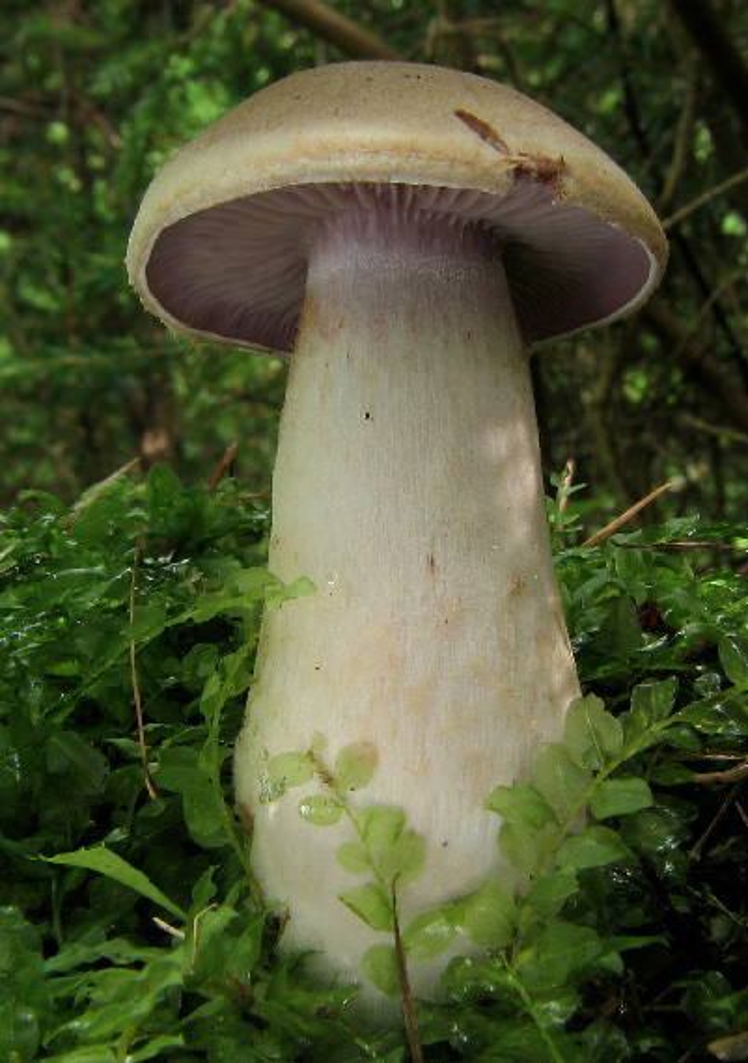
Input: The dry stick at (135, 672): how long in cm? Digits only.
Output: 3.1
Input: I'm curious how long the small green leaf at (116, 873) is. Answer in cm. Digits only.
Output: 1.4
Input: What length does the mushroom have in cm? Digits only.
Output: 10.1
Input: Okay, the dry stick at (135, 672) versus the small green leaf at (116, 873): which one's closer to the camera?
Output: small green leaf
Input: What's the z-distance of the clover-like leaf at (592, 849) from the camera in cm? Digits only.
Output: 12.8
